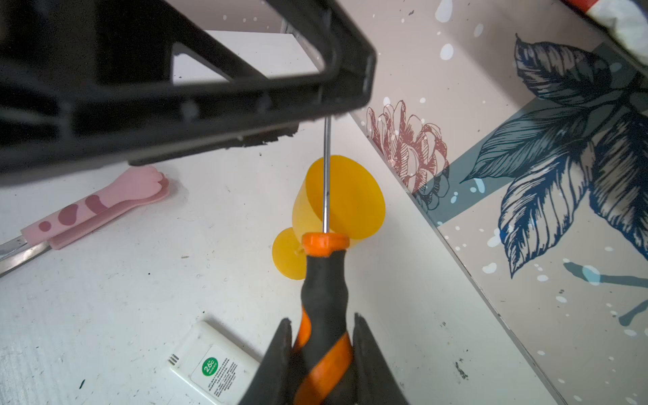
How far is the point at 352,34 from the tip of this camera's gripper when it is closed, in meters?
0.097

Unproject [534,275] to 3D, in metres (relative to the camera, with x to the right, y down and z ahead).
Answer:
(0.376, 0.127, 0.404)

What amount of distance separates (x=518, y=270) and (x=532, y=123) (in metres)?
0.247

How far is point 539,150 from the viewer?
352 mm

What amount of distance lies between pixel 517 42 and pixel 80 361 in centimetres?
64.1

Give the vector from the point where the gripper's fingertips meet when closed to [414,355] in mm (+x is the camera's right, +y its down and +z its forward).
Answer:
(138, 168, 244)

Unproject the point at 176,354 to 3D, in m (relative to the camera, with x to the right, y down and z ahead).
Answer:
(-0.148, 0.147, 0.228)

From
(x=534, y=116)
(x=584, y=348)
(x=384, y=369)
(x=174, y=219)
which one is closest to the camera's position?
(x=384, y=369)

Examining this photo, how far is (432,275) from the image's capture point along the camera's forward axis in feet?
1.373

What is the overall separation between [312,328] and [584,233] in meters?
0.475

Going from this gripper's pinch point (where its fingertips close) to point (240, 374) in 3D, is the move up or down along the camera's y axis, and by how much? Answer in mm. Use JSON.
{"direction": "down", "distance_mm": 122}

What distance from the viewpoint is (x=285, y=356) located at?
66mm

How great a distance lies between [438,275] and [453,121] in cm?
27.3

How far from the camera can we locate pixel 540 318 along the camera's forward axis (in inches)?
16.31

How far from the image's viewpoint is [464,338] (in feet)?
1.254

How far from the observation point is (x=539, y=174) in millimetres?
360

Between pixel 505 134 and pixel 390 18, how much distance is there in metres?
0.304

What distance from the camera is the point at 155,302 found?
0.254 m

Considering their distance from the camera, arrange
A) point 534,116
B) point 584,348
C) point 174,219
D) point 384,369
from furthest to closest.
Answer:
point 584,348 > point 534,116 > point 174,219 > point 384,369

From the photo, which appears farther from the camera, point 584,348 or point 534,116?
point 584,348

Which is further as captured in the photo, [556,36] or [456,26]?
[456,26]

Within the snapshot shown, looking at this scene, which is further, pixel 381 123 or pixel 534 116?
pixel 381 123

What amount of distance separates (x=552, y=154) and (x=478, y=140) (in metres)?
0.102

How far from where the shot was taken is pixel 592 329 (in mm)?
365

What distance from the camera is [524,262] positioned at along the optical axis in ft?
1.341

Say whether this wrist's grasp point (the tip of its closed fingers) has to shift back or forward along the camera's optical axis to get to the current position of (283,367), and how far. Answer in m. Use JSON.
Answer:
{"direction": "back", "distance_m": 0.033}

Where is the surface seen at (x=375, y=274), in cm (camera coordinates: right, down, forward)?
(8.7, 11.6, 37.6)
